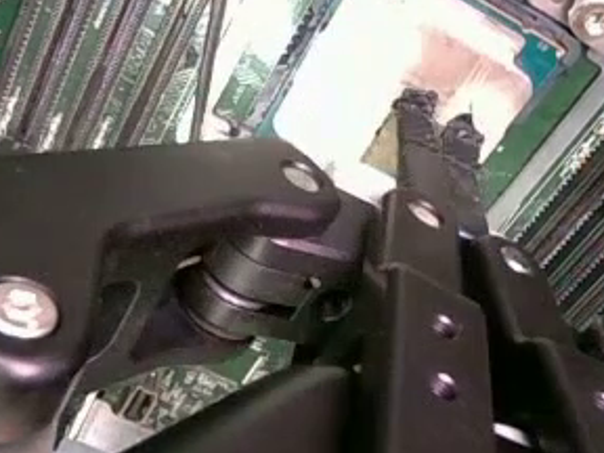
Comparing point column 504, row 198 with point column 561, row 376, the nearer to the camera is point column 561, row 376.
The camera sees point column 11, row 189 at a depth of 85 mm.
From where the picture was taken, point column 263, row 405 is about 79 mm away.
The camera is separated from point column 594, row 229 by 188 mm.
The camera depth at point column 229, row 53 is 174 mm.
The direct distance between point column 200, row 135 and point column 504, row 198 works out to 69 mm.
The camera sees point column 200, row 135 at a depth of 184 mm.
